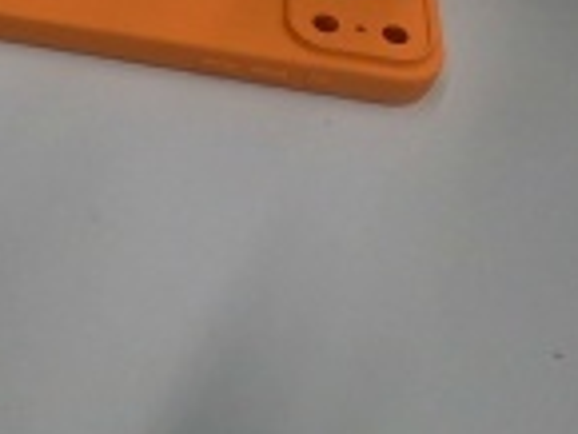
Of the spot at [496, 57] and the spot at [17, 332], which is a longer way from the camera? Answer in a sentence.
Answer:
The spot at [496, 57] is the farther one.
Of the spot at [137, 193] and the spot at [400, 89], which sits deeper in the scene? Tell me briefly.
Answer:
Farther: the spot at [400, 89]
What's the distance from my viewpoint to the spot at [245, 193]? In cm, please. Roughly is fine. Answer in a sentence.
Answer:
It's 23 cm away.
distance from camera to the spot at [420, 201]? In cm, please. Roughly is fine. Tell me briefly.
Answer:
24 cm, roughly.
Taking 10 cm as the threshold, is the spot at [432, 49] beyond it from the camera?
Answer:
yes
